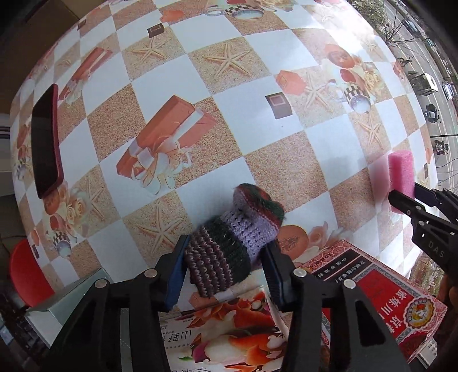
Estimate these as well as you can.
**gripper aperture needed for the striped purple-green knitted sock? In centimeters, please. A rough figure will do.**
That'd be about 4 centimetres.

**I need the actual distance from the checkered tablecloth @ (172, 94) to the striped purple-green knitted sock @ (229, 243), not the on-screen one. In centimeters, please. A rough figure will do.**
Estimated: 14 centimetres.

**How far does the striped purple-green knitted sock lie from the point of view of this shot? In centimeters, please. A rough figure will do.**
It's about 9 centimetres away.

